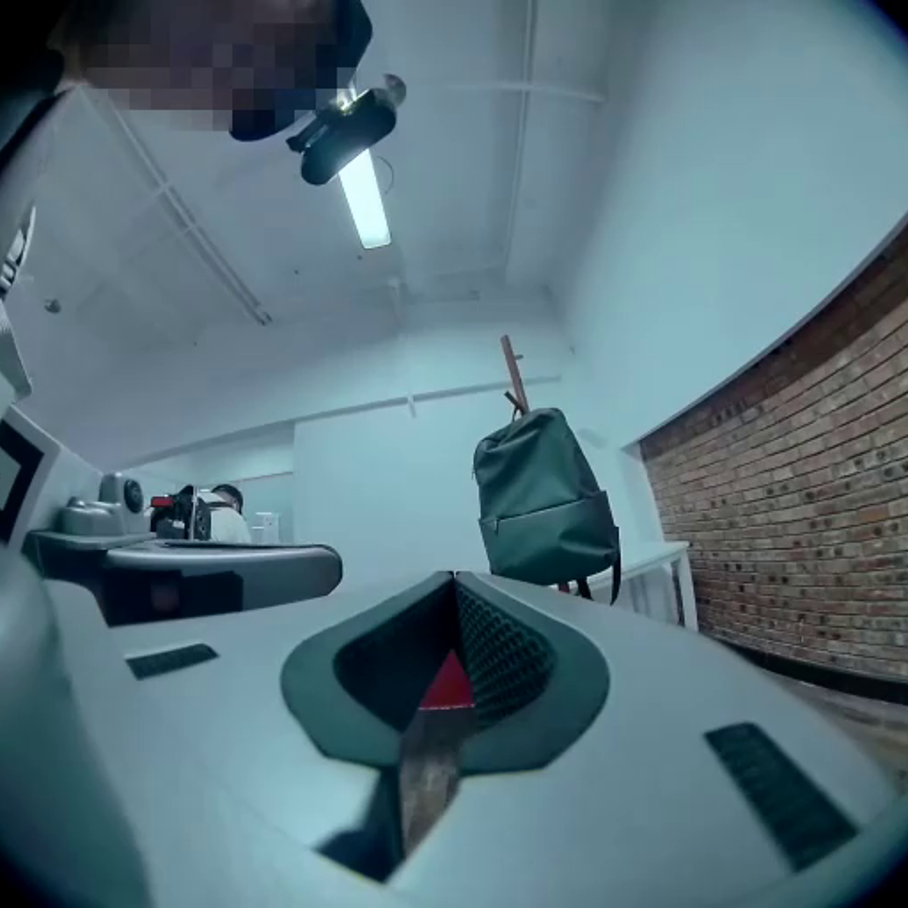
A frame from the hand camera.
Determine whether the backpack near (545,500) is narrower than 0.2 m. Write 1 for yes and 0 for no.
0
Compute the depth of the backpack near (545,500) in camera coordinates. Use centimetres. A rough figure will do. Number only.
58
